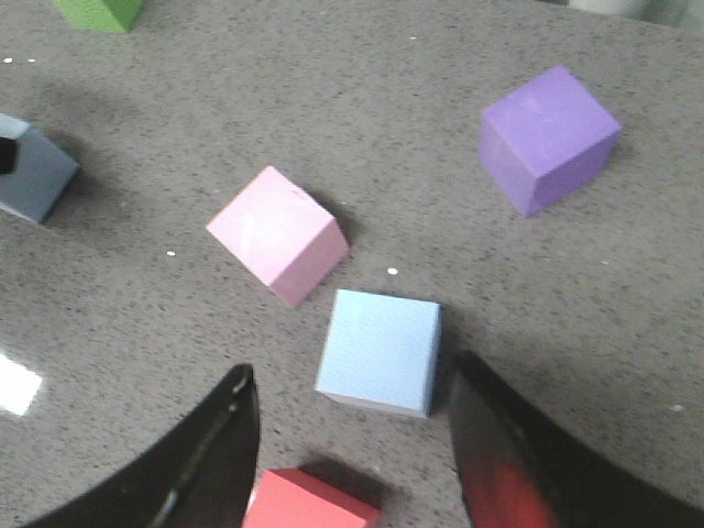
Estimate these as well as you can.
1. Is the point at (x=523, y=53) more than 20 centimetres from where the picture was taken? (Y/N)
Y
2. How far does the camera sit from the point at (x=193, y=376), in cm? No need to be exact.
38 centimetres
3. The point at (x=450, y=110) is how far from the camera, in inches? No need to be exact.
17 inches
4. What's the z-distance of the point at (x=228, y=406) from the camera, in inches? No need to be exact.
4 inches
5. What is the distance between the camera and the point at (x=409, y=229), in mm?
391 millimetres
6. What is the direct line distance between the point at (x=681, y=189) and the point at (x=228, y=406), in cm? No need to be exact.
37 centimetres
